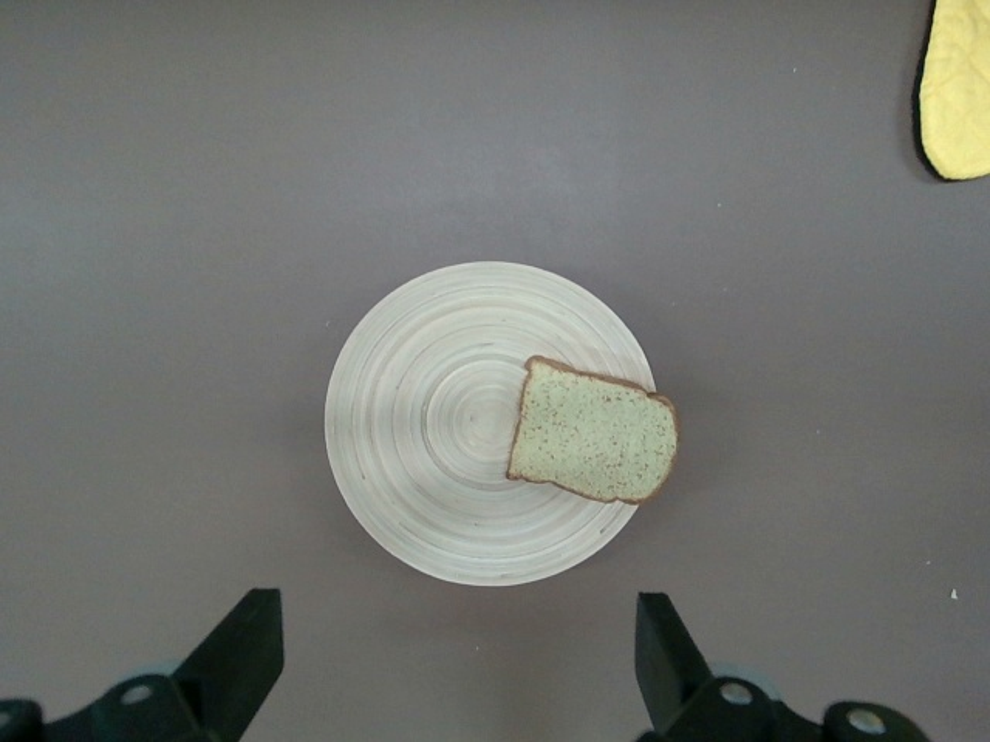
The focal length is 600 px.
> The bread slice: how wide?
0.139 m
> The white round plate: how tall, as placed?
0.033 m
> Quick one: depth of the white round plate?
0.558 m
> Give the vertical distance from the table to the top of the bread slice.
0.059 m
